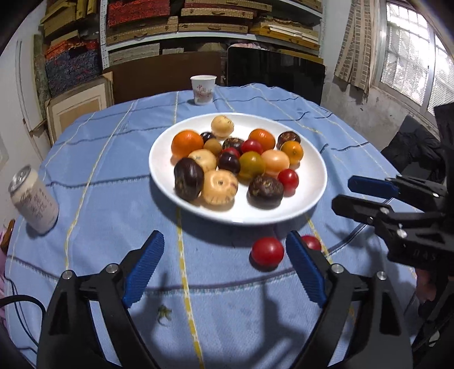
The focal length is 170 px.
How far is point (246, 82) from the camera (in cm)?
116.5
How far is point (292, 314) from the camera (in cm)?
12.2
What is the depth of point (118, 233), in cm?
17.3
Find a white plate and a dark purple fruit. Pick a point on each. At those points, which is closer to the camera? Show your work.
White plate: at (312, 174), depth ≈ 23.3 cm
Dark purple fruit: at (188, 173), depth ≈ 17.0 cm
Depths: 17.0 < 23.3
Closer: dark purple fruit
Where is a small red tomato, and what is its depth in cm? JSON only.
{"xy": [267, 253], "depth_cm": 14.8}
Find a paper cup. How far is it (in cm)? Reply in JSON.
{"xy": [204, 82], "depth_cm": 41.0}
